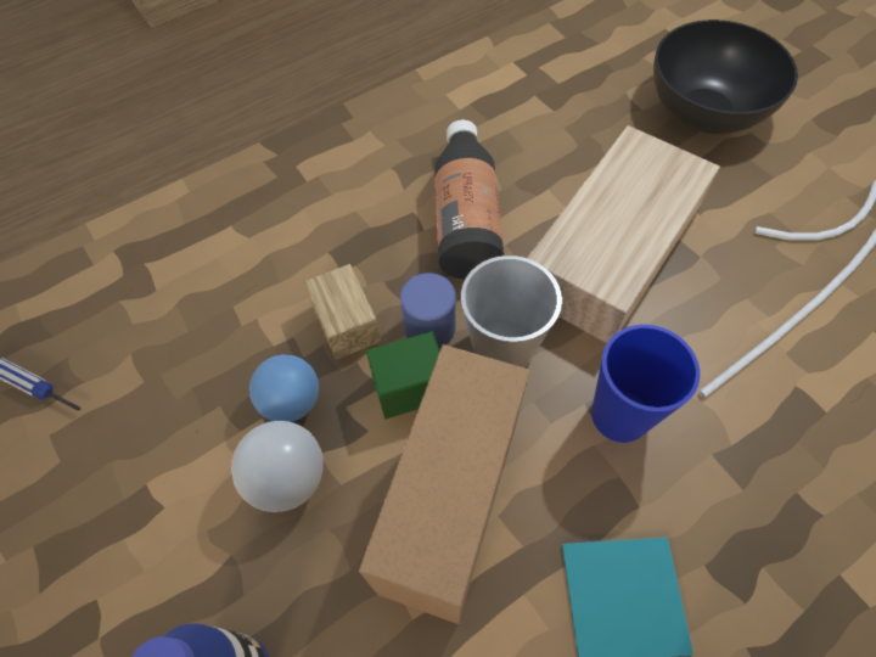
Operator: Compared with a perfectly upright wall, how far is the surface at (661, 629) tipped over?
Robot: 90°.
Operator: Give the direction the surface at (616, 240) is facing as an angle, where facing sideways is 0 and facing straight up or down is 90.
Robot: 90°.
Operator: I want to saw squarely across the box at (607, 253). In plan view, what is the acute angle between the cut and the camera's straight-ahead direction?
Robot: 55°.
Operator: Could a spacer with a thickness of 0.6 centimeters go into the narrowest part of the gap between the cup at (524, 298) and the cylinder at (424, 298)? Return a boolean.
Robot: True
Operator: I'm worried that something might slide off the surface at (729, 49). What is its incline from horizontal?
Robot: 65°.
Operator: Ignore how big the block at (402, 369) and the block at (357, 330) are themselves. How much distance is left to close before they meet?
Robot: 2.7 centimeters.
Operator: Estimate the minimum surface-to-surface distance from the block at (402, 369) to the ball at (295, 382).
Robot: 4.3 centimeters.
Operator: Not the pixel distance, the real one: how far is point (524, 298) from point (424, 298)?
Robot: 8.6 centimeters.
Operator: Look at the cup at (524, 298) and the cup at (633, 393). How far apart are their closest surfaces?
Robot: 4.2 centimeters.
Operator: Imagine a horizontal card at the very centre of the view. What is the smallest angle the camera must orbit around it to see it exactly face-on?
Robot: 29°.
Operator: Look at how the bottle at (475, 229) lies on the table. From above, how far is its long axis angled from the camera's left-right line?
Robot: 88°.
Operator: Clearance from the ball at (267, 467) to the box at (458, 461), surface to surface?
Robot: 6.6 centimeters.
